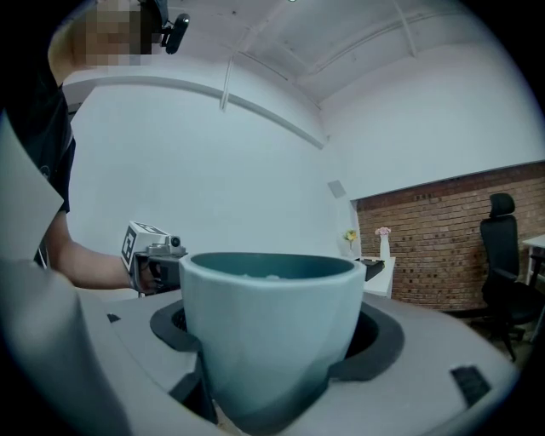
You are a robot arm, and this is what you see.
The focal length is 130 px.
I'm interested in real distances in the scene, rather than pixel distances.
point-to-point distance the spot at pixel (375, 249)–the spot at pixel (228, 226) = 61.2 in.
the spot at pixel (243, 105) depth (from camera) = 32.8 in.
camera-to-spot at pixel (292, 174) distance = 41.3 in.
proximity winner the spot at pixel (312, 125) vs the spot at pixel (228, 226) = The spot at pixel (228, 226).
